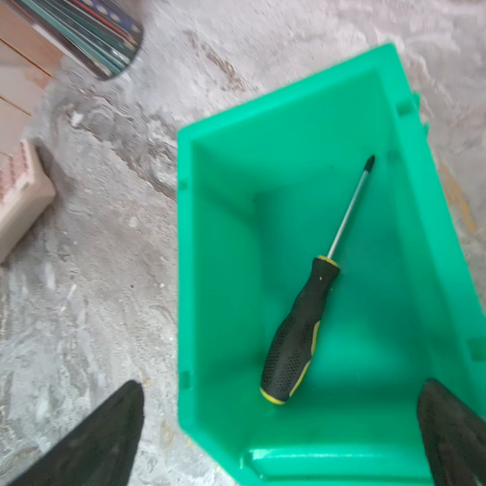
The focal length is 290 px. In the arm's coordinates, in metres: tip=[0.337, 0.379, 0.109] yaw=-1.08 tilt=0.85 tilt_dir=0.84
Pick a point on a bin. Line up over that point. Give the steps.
Bin: at (217, 269)
Spot straight below the gripper: (342, 370)
Error right in the image ≈ -0.057 m
Error up in the image ≈ 0.051 m
Image right, in the arm's axes = (cos(yaw), sin(yaw)) = (cos(-1.08), sin(-1.08)) = (0.471, -0.882)
Image up, in the arm's axes = (-sin(yaw), cos(yaw)) = (0.882, 0.471)
Move = error right × image right + error up × image up = -0.057 × (0.471, -0.882) + 0.051 × (0.882, 0.471) = (0.018, 0.074) m
Goal = tip + move = (0.337, 0.379) + (0.018, 0.074) = (0.355, 0.453) m
Length of the move = √(0.018² + 0.074²) = 0.076 m
Lined up before the move (within 0.02 m)? 0.076 ≥ 0.02, so no
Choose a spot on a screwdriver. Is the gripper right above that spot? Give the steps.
Screwdriver: at (299, 331)
Spot straight below the gripper: (342, 370)
Error right in the image ≈ -0.021 m
Error up in the image ≈ 0.020 m
Image right, in the arm's axes = (cos(yaw), sin(yaw)) = (cos(-1.08), sin(-1.08)) = (0.471, -0.882)
Image up, in the arm's axes = (-sin(yaw), cos(yaw)) = (0.882, 0.471)
Move = error right × image right + error up × image up = -0.021 × (0.471, -0.882) + 0.020 × (0.882, 0.471) = (0.008, 0.028) m
Goal = tip + move = (0.337, 0.379) + (0.008, 0.028) = (0.345, 0.407) m
Length of the move = √(0.008² + 0.028²) = 0.029 m
Lined up (within 0.02 m)? 0.029 ≥ 0.02, so no
